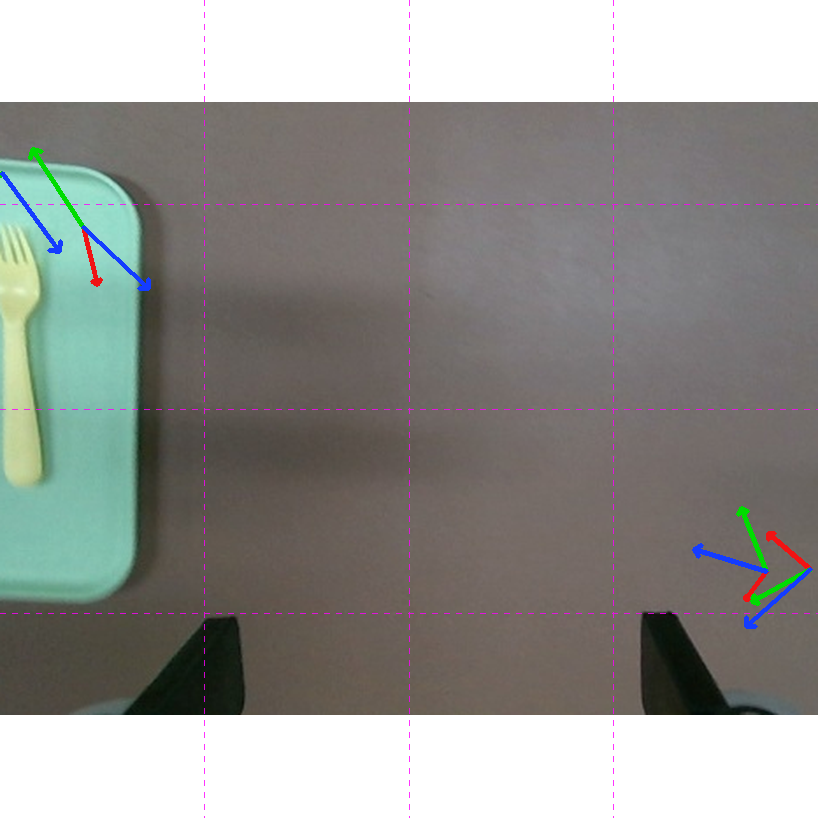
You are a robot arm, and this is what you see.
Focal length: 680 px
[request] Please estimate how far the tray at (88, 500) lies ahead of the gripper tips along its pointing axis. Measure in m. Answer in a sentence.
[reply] Projected onto the approach axis, the distance from the fingertips to the tray at (88, 500) comes to 0.257 m.
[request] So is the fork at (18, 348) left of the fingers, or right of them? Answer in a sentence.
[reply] Aligning the TCP with the fork at (18, 348) requires a shift to the left.
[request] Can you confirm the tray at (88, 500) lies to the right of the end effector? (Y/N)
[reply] N
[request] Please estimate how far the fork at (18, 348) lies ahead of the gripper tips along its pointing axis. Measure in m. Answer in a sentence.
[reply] For the fingertips to be even with the fork at (18, 348), the arm must advance 0.252 m.
